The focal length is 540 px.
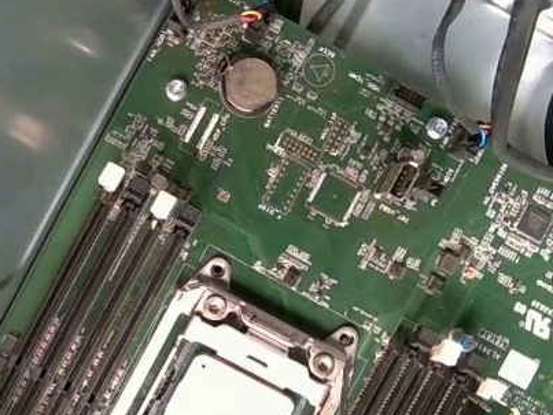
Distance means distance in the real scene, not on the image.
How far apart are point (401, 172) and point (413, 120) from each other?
26 mm

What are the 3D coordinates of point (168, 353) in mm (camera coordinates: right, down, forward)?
(-41, 55, 201)

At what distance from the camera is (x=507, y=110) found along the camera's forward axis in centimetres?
18.0

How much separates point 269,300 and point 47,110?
0.11 meters

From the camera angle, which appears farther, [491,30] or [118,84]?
[491,30]

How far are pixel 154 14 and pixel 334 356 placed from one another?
143 millimetres

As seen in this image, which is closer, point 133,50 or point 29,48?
point 29,48

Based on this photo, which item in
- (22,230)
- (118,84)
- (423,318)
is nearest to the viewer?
(22,230)

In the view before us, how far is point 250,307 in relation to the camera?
20.2 centimetres

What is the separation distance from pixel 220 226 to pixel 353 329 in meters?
0.06

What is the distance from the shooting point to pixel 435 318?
0.22 m

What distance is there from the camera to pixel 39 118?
0.14 meters

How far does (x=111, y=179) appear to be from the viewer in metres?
0.18

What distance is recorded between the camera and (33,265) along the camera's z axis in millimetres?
196

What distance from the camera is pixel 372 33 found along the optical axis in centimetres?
22.9

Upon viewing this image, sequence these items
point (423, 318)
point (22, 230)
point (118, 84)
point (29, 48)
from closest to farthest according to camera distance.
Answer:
1. point (29, 48)
2. point (22, 230)
3. point (118, 84)
4. point (423, 318)

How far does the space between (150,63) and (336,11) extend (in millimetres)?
80

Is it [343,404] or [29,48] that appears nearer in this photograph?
[29,48]

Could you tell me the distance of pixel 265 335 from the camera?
0.661 ft

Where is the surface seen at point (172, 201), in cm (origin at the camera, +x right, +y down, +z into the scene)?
(-3.6, -0.2, 18.6)

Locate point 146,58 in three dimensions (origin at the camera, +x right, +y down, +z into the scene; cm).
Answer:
(-5.0, -5.7, 20.3)

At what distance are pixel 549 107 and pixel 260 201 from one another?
0.400ft

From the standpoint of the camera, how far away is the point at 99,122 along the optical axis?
0.19m
